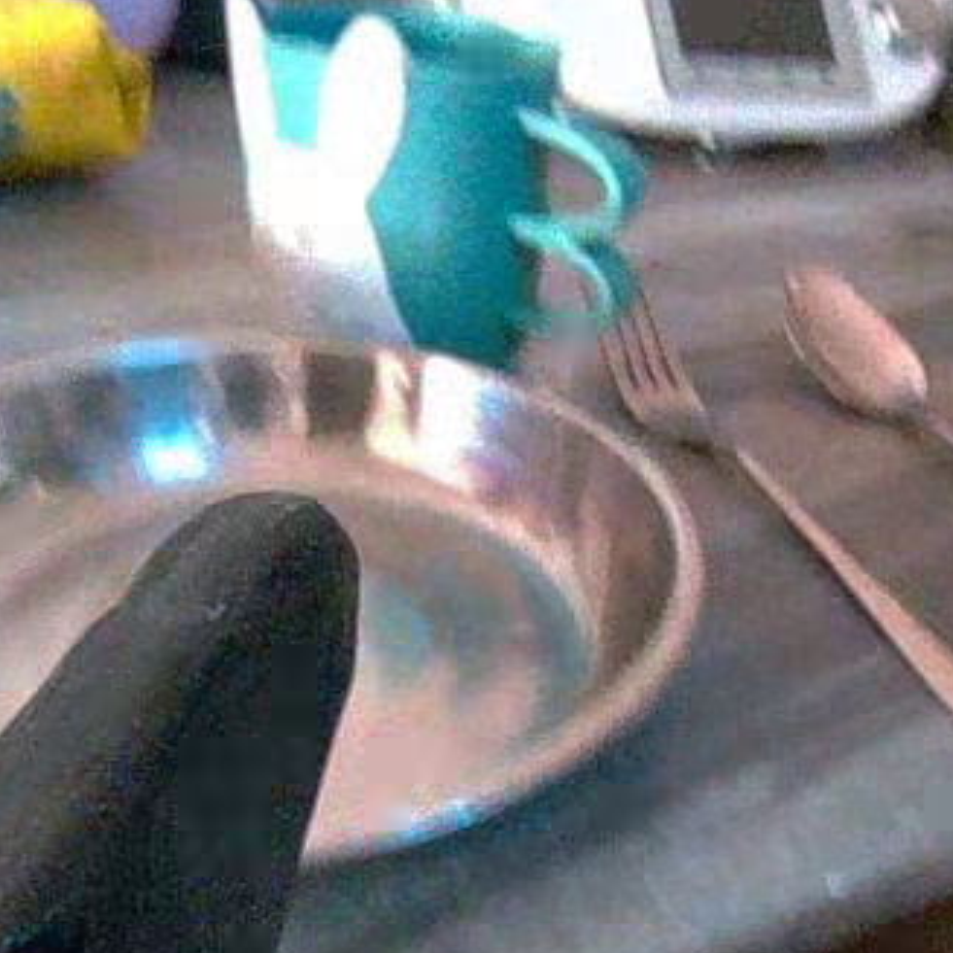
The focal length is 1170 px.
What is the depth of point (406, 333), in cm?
28.3
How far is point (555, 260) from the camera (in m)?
0.417
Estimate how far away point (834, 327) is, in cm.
35.7
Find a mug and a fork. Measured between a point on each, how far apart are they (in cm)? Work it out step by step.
Mug: at (400, 126), depth ≈ 25.9 cm
Fork: at (660, 394), depth ≈ 33.1 cm
Difference in the image plane ≈ 7.9 cm
Depth difference = 33.1 − 25.9 = 7.2 cm
Distance = √(difference in the image plane² + depth difference²) = √(7.9² + 7.2²) = 10.7 cm
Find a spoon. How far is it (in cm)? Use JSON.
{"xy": [840, 336], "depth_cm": 35.5}
